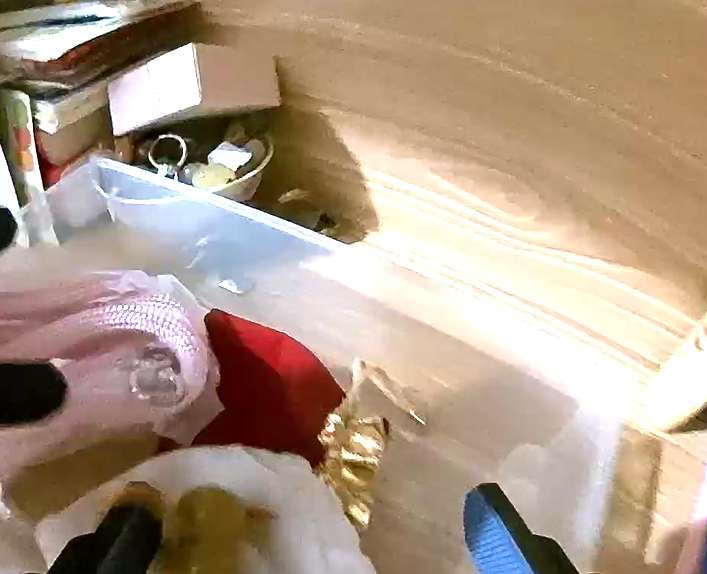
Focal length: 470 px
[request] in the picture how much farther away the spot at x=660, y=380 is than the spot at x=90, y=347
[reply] roughly 0.080 m
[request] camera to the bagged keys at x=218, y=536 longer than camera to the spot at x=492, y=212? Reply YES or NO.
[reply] NO
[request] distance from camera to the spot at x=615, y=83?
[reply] roughly 0.182 m
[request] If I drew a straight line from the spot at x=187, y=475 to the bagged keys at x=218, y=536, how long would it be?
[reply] roughly 0.027 m
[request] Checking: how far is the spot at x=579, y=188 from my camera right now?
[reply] roughly 0.222 m
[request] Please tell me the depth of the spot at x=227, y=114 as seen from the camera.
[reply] roughly 0.252 m
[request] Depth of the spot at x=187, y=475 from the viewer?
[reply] roughly 0.127 m
